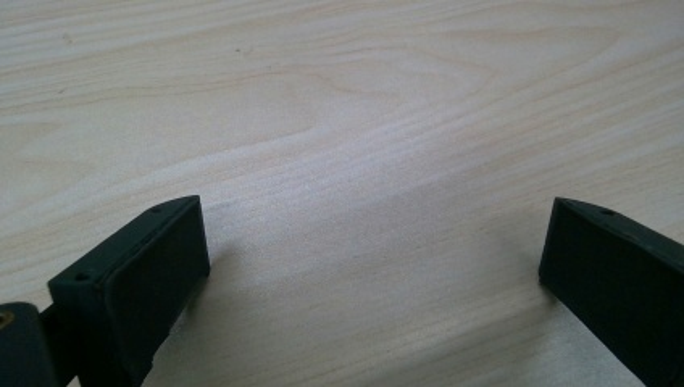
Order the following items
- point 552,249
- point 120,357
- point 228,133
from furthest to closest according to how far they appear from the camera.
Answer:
1. point 228,133
2. point 552,249
3. point 120,357

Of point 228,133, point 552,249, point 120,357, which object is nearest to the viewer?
point 120,357

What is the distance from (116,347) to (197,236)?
0.094 ft

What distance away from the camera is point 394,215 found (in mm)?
102

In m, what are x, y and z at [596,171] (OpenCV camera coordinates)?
(0.080, -0.007, 0.109)

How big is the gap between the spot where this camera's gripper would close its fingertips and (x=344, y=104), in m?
0.040

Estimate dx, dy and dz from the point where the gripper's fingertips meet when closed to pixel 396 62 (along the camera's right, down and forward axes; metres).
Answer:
(0.010, -0.056, 0.015)

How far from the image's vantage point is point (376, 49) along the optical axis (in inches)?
5.19

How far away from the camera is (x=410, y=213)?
10.2cm

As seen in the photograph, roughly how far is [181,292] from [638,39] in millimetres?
180

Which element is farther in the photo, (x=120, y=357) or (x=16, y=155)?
(x=16, y=155)

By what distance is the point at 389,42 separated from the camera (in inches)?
5.25

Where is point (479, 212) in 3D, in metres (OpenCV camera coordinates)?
(0.040, 0.005, 0.103)

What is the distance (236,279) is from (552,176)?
0.099 metres

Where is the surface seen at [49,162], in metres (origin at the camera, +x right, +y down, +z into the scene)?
(-0.092, -0.010, 0.110)

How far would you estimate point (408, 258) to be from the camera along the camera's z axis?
0.316 ft

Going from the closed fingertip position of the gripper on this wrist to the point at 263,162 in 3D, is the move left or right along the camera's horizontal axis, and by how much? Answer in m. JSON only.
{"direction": "left", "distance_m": 0.034}

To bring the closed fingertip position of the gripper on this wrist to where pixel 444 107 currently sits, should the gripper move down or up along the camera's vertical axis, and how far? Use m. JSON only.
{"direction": "up", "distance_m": 0.037}

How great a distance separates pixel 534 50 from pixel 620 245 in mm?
95

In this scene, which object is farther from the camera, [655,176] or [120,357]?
[655,176]

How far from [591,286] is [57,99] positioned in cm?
16.6

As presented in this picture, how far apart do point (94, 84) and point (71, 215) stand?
2.01 inches

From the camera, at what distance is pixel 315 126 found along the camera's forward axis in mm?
116

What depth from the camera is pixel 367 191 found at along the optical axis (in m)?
0.105

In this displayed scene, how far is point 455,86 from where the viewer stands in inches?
4.88

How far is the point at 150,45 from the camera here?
5.20 inches
